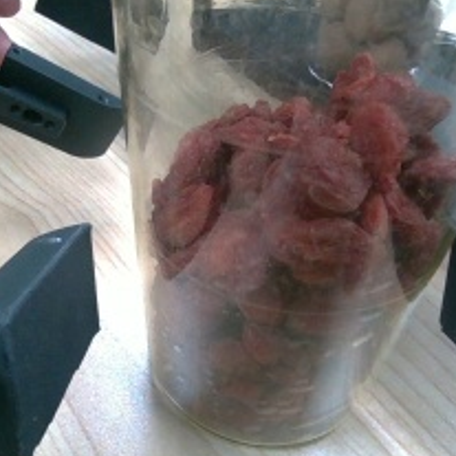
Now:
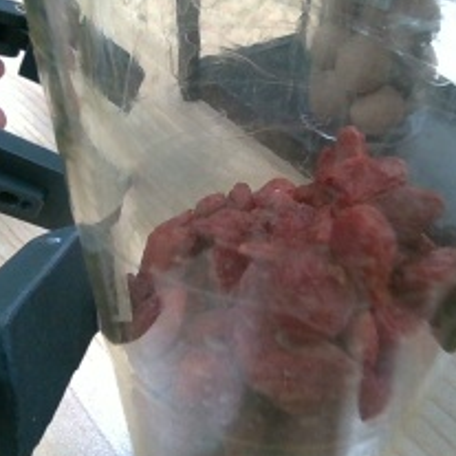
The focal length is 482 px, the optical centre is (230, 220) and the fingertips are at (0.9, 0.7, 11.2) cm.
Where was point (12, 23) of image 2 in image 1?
out of view
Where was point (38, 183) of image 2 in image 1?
[61, 104]
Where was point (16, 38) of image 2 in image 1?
out of view
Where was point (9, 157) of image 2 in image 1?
[35, 75]
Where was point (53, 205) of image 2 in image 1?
[75, 126]
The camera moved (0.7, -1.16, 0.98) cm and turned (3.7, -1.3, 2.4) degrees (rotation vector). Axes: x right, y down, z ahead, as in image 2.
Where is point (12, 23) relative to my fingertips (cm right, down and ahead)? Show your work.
In image 1: out of view, so can't triangulate
Depth by eye ≈ 21.2 cm
Right of the camera ≈ -9.7 cm
Down from the camera ≈ -8.8 cm
From the fingertips = (right, down, depth) - fingertips = (-9.7, -8.8, 21.2) - (0.9, 0.7, 11.2) = (-10.6, -9.5, 10.0) cm
Between the fingers? no
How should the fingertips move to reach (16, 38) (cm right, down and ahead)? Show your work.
In image 1: out of view, so can't triangulate
Depth by eye ≈ 22.0 cm
Right of the camera ≈ -9.9 cm
Down from the camera ≈ -8.4 cm
From the fingertips = (right, down, depth) - fingertips = (-9.9, -8.4, 22.0) - (0.9, 0.7, 11.2) = (-10.8, -9.1, 10.8) cm
Between the fingers? no
